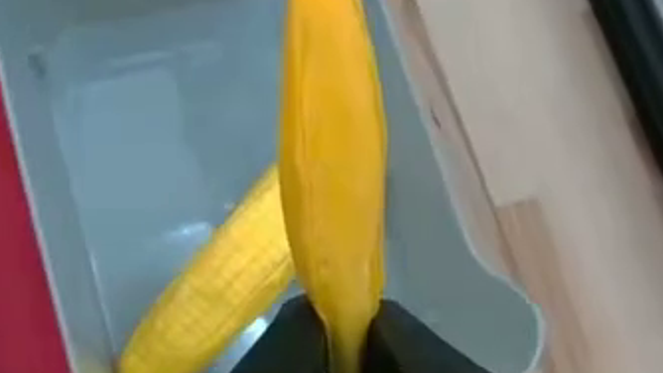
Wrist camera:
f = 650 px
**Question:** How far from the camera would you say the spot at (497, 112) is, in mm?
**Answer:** Around 313 millimetres

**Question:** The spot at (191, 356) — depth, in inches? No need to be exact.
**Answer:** Around 9 inches

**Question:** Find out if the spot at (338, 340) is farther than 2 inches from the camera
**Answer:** Yes

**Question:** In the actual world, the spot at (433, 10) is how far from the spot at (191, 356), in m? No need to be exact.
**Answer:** Around 0.20 metres

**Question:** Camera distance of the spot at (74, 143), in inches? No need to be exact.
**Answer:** Around 10 inches

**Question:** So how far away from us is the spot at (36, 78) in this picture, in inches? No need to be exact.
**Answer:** Around 10 inches

